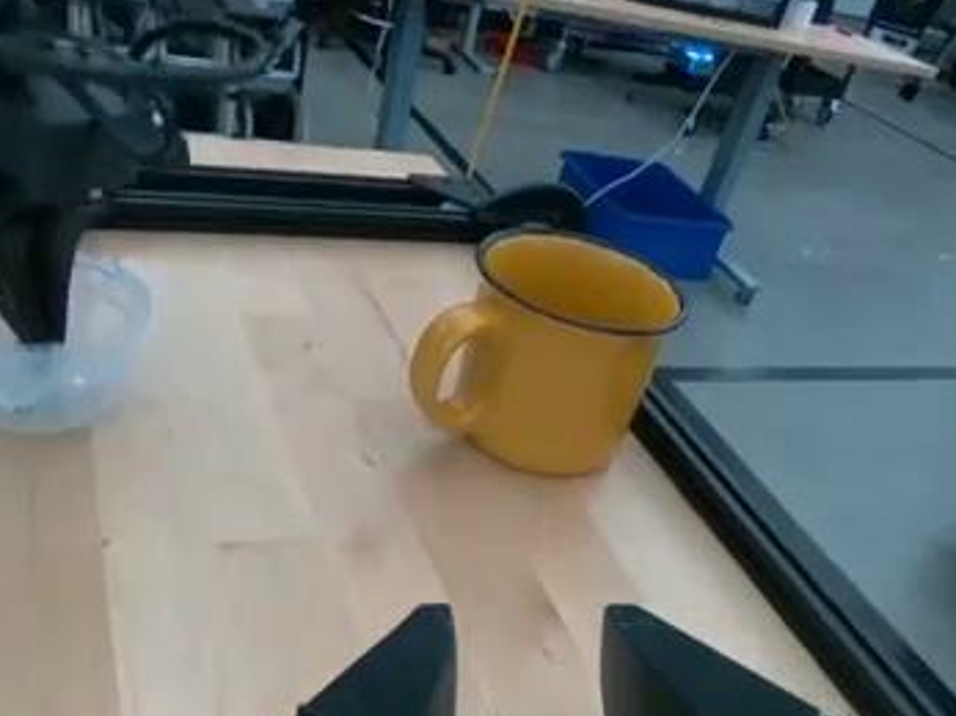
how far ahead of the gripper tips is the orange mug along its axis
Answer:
327 mm.
